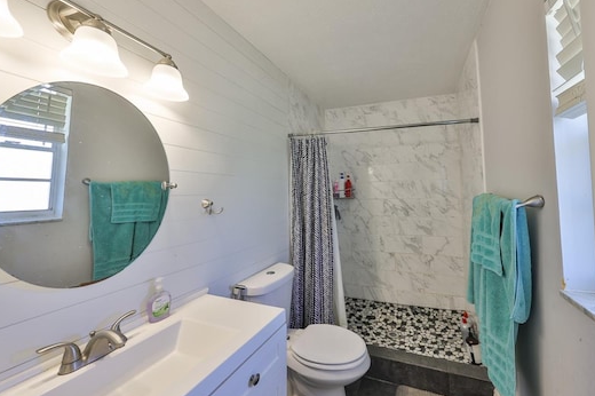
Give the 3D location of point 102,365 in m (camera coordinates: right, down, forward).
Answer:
(-0.61, 0.53, 0.84)

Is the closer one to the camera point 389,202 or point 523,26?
point 523,26

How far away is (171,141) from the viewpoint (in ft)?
3.99

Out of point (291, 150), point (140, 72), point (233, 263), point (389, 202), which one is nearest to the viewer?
point (140, 72)

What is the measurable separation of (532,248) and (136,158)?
5.24 feet

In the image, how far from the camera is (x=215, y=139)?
1.45 m

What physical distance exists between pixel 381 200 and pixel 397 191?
0.63 ft

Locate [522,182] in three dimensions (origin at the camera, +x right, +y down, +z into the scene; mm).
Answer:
(912, -61, 959)

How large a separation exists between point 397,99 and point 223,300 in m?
2.52

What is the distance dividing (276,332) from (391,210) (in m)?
1.99

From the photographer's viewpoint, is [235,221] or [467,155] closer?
[235,221]

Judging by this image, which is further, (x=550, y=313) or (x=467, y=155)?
(x=467, y=155)

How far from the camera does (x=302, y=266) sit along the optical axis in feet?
6.87

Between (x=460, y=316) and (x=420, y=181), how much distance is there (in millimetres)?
1350

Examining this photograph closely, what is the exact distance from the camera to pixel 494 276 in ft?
3.42

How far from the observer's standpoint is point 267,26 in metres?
1.59

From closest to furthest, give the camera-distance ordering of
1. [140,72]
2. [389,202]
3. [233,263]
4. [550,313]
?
1. [550,313]
2. [140,72]
3. [233,263]
4. [389,202]

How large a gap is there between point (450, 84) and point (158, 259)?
2.62 m

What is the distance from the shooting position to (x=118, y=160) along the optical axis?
104cm

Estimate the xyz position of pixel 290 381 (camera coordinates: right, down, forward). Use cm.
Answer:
(-4, 118, 161)

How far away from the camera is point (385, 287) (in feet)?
8.83

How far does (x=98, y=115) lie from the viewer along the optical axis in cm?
98

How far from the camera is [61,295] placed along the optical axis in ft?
2.80
